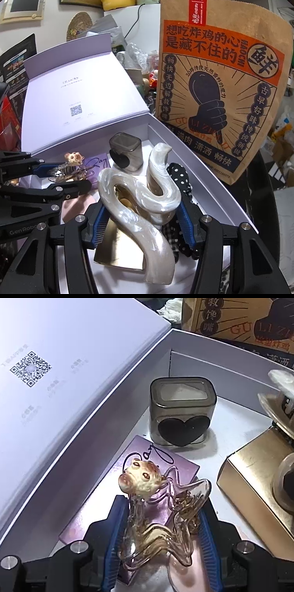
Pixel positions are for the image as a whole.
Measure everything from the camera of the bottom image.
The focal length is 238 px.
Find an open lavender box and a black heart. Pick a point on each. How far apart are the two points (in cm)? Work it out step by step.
Open lavender box: pixel (192, 346), depth ≈ 18.4 cm
Black heart: pixel (183, 431), depth ≈ 16.1 cm
Gap across the image ≈ 7.3 cm
Depth gap = 18.4 - 16.1 = 2.3 cm
Straight-line distance = √(gap across the image² + depth gap²) = √(7.3² + 2.3²) = 7.7 cm
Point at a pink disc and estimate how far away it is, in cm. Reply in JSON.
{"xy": [192, 581], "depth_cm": 10.8}
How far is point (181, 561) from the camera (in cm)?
10.8
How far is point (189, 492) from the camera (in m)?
0.114
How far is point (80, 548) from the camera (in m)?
0.076
